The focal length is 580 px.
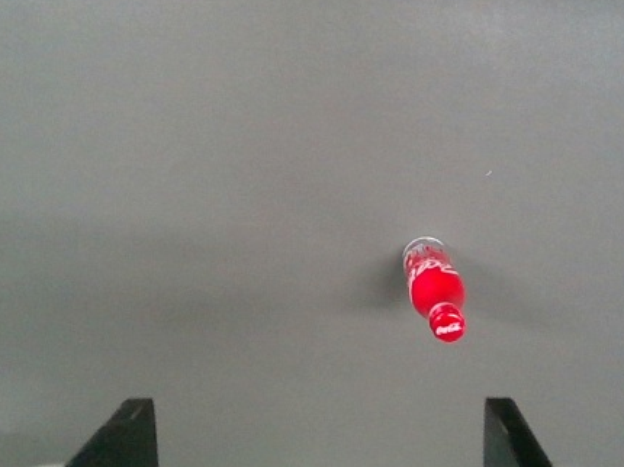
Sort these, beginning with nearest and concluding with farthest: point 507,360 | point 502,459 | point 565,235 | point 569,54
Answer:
point 502,459
point 569,54
point 565,235
point 507,360

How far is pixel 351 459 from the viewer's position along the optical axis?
0.713 metres

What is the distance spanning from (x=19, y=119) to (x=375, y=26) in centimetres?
38.2

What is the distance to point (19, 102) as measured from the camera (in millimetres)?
619

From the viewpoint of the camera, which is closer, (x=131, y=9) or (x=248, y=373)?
(x=131, y=9)

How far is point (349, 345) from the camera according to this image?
663mm

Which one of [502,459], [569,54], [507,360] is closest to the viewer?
[502,459]

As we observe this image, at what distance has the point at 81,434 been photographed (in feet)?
2.393

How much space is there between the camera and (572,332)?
639 millimetres

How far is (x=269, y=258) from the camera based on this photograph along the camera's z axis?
0.642 meters

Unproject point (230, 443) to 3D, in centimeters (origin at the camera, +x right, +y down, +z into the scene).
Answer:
(-9.8, 25.2, 71.6)

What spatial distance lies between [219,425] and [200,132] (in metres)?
0.350

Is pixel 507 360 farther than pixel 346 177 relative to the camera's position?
Yes

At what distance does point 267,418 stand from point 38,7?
509mm

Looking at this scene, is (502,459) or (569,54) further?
(569,54)

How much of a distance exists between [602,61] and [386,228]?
27.9cm

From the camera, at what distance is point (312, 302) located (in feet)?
2.135

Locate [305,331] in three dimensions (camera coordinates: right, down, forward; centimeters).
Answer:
(-0.7, 11.1, 66.2)

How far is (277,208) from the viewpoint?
0.626m

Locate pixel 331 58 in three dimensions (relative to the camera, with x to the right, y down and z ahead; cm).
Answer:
(2.0, -17.9, 58.2)

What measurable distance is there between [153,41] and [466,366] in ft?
1.608

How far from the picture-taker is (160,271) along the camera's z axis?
0.657m

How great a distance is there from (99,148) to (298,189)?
0.701ft
